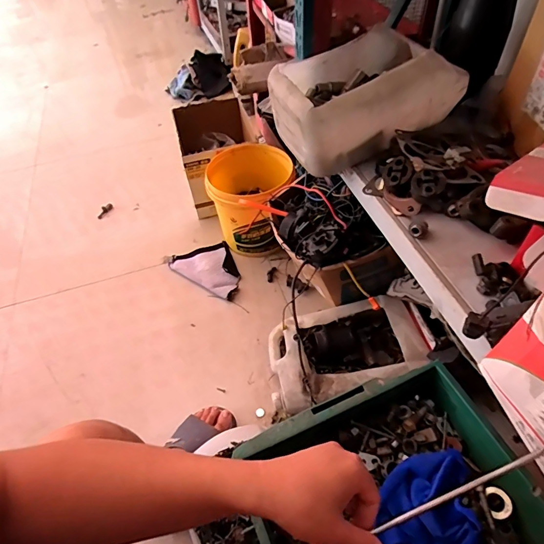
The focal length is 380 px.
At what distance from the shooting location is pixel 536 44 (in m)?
0.599

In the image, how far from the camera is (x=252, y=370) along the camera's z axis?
3.140ft

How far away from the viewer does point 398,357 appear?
2.969 feet

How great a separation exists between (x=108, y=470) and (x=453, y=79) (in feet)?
2.565

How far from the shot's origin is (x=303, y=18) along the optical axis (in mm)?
761

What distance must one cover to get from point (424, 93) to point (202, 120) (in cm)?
90.3

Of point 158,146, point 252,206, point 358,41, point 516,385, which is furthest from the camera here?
point 158,146

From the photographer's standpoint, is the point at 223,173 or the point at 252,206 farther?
the point at 223,173

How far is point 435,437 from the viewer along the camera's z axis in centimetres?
59.9

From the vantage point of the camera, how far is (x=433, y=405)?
63.0 cm

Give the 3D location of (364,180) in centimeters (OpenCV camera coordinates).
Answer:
(17.4, -17.2, 71.2)

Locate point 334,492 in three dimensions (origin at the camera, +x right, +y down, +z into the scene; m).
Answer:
(0.056, 0.198, 0.340)

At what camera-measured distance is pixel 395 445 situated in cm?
60.2

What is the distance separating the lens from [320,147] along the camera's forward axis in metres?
0.680

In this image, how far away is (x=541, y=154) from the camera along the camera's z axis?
1.640 ft

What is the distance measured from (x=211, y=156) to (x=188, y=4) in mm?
1808

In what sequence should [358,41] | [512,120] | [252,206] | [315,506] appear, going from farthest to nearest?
1. [252,206]
2. [358,41]
3. [512,120]
4. [315,506]

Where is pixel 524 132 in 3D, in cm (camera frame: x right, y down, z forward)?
(44.0, -24.4, 65.9)

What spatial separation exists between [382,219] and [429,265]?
11.8 cm

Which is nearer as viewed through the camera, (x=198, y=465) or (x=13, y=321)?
(x=198, y=465)

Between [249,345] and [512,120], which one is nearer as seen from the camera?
[512,120]

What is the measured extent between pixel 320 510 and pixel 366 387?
0.291 meters

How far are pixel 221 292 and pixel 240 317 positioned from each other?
9.8 cm
